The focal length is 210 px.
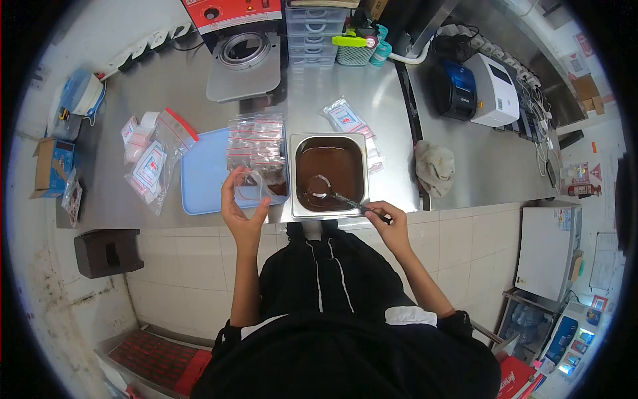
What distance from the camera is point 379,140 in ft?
3.23

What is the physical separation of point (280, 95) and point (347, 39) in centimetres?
32.4

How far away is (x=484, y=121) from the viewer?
0.46 m

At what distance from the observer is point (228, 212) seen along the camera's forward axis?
283mm

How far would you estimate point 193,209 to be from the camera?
0.47m

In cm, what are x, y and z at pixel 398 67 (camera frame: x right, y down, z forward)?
(26.2, -45.3, 52.1)

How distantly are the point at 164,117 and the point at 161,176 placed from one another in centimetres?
18.6

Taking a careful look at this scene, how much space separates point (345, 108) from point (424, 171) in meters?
0.27

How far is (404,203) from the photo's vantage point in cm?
110.2

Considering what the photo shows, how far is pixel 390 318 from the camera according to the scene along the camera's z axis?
0.18 meters

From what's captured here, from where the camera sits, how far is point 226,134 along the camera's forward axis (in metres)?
0.47

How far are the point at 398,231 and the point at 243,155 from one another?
1.259 feet

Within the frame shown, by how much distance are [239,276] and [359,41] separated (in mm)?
562

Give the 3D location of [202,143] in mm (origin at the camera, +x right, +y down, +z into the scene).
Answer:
(-312, -165, 463)

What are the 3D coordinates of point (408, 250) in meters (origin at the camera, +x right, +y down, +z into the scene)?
(0.171, 0.087, 0.357)

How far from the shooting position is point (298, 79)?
0.60m

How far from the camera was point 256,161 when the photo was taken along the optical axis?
45.9 centimetres
